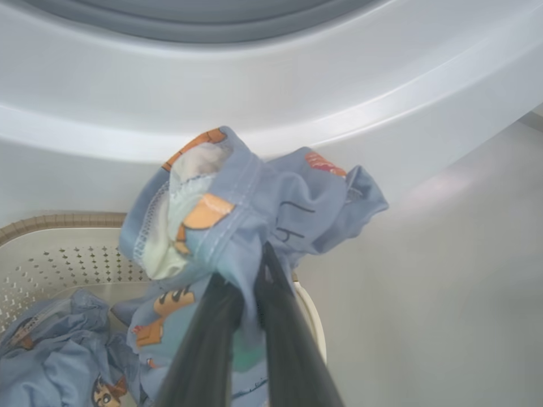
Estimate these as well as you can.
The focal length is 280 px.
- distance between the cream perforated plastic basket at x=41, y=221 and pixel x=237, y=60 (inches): 8.1
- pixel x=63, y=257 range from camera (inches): 9.9
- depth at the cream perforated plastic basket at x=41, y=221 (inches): 8.6
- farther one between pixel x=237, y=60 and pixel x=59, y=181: pixel x=59, y=181
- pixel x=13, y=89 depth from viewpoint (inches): 5.8
